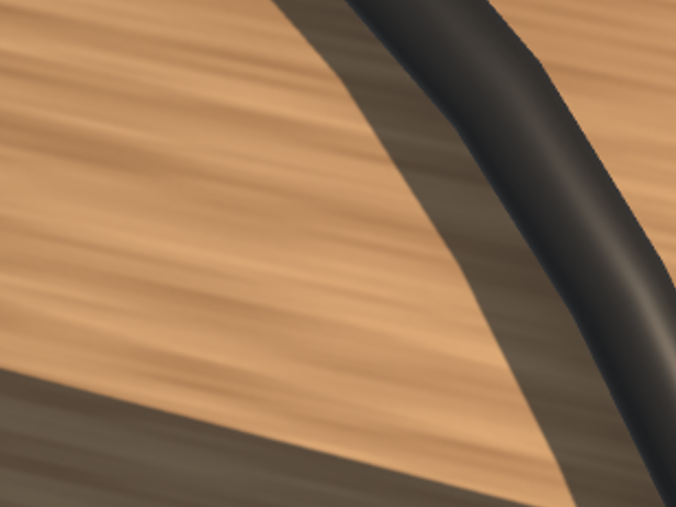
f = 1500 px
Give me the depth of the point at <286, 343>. 103 millimeters
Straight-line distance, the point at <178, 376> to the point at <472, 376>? 20 millimeters
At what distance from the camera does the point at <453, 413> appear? 103 millimeters
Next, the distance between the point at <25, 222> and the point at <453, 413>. 32 millimeters
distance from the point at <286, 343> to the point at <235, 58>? 20 millimeters
